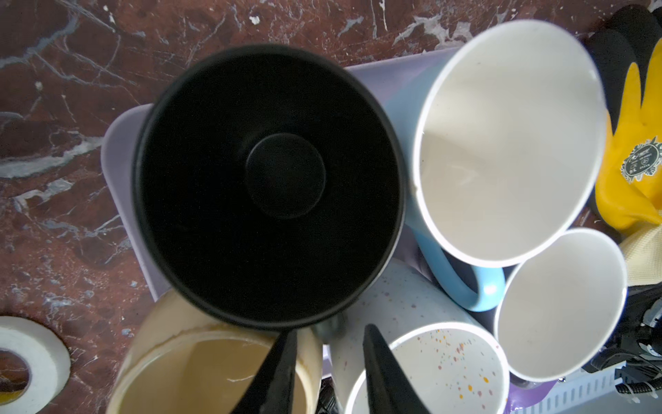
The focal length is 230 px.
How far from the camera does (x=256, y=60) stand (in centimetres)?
7.0

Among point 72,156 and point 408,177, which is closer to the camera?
point 408,177

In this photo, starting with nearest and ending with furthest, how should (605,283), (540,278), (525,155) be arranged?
(525,155) → (605,283) → (540,278)

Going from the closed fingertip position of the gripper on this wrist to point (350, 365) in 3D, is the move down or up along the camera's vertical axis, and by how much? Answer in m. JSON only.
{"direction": "down", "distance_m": 0.022}

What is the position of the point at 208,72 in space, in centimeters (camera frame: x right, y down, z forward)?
(-3.5, -3.6, 6.7)

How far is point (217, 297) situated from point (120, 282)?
0.146 metres

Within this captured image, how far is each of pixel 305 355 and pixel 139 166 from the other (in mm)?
97

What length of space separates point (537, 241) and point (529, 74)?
6.5 centimetres

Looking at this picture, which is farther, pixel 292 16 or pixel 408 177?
pixel 292 16

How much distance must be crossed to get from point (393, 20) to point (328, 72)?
0.463 feet

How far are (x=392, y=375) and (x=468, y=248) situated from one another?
57mm

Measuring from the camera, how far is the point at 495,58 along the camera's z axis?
9.4 cm

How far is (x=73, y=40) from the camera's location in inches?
5.61

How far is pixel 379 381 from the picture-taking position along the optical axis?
0.229ft

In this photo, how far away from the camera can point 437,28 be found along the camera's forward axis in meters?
0.178

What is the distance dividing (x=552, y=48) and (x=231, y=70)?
0.113m

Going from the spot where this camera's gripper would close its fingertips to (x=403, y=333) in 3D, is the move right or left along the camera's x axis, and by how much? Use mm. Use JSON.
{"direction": "right", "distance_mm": 34}

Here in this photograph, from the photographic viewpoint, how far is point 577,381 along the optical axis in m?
0.272

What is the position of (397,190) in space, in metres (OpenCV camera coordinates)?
(0.025, -0.005, 0.086)

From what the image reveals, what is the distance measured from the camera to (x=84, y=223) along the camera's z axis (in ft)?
0.530

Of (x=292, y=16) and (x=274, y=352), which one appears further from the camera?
(x=292, y=16)

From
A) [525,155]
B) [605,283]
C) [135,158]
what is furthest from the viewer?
[605,283]

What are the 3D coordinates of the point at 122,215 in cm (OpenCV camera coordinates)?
(-13.4, 0.5, 15.0)

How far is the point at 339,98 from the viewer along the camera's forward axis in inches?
3.35

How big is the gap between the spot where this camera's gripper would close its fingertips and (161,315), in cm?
7.6

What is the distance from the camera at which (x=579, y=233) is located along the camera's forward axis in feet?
0.409

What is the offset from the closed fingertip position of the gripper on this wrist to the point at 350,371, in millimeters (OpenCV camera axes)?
(11, 23, 18)
